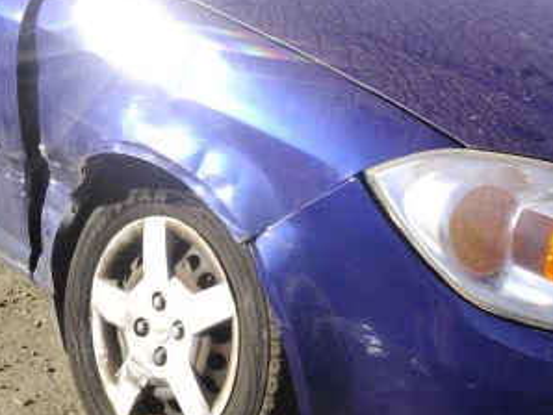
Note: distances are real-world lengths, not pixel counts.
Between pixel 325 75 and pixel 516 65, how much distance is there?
0.41 meters

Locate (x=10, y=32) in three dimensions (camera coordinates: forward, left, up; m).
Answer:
(2.59, 0.63, 0.41)

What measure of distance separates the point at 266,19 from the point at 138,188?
460mm

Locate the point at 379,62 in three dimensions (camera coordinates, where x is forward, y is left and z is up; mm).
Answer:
(2198, -202, 287)

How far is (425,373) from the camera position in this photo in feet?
6.30

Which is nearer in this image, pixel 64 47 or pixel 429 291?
pixel 429 291

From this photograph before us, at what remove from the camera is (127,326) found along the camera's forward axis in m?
2.47

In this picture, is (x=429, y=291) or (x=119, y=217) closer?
(x=429, y=291)

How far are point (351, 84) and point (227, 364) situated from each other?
640mm

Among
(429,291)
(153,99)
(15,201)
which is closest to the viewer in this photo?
(429,291)

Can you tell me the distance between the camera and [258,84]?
2156 millimetres

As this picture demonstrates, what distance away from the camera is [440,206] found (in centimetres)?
195

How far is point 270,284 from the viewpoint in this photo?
2.07m

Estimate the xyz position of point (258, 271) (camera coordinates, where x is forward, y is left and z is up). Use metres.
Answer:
(2.10, 0.03, -0.12)

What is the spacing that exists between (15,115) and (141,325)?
61 cm

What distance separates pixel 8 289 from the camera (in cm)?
351

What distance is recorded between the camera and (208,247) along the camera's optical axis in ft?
7.39

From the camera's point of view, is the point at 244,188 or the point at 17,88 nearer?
the point at 244,188

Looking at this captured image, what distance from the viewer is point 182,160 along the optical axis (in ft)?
7.26

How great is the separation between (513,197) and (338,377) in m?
0.45

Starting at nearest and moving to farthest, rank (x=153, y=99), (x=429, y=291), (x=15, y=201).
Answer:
1. (x=429, y=291)
2. (x=153, y=99)
3. (x=15, y=201)

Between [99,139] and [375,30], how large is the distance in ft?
2.09

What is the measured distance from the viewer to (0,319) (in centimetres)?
332
